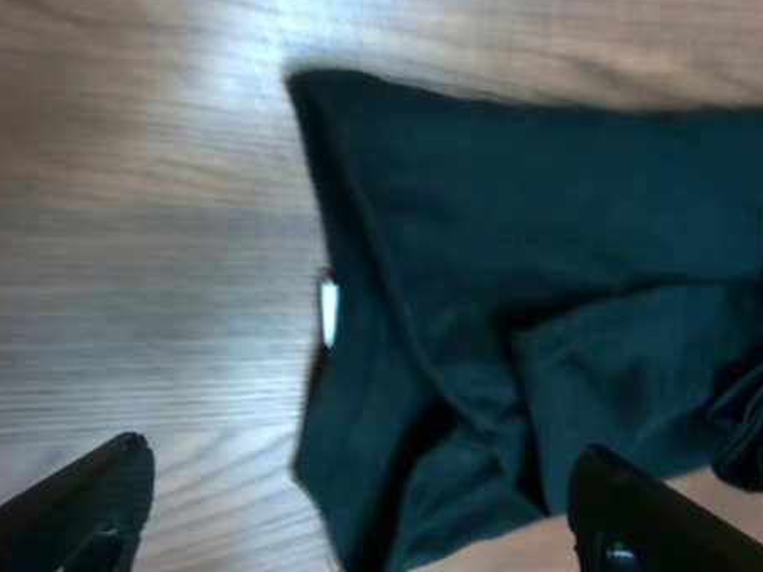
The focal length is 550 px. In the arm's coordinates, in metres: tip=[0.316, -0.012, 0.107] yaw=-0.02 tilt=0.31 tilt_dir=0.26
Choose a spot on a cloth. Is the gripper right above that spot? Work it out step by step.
Cloth: at (616, 270)
Going straight down, the gripper lands at: (268, 251)
Gap right in the picture ≈ 0.147 m
Gap up in the picture ≈ -0.020 m
Picture right, in the arm's axes = (cos(yaw), sin(yaw)) = (cos(-0.02), sin(-0.02)) = (1.000, -0.020)
Picture up, in the arm's axes = (-sin(yaw), cos(yaw)) = (0.020, 1.000)
Move = gap right * picture right + gap up * picture up = 0.147 * (1.000, -0.020) + (-0.020) * (0.020, 1.000) = (0.147, -0.023) m
Goal = tip + move = (0.316, -0.012) + (0.147, -0.023) = (0.463, -0.035) m
Length of the move = sqrt(0.147^2 + (-0.023)^2) = 0.149 m
Lined up (within 0.02 m)? 0.149 >= 0.02, so no
